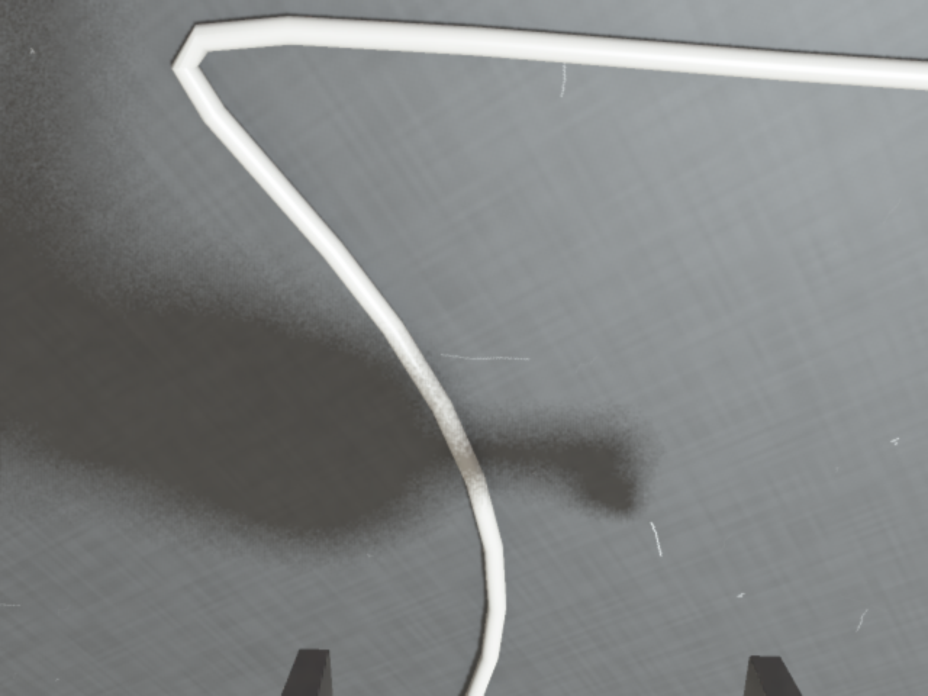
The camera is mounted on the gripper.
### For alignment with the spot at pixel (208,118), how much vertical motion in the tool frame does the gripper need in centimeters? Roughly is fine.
Up: 9 centimeters.

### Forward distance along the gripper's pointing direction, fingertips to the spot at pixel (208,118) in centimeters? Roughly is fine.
Roughly 3 centimeters.

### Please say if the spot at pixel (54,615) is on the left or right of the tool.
Left.

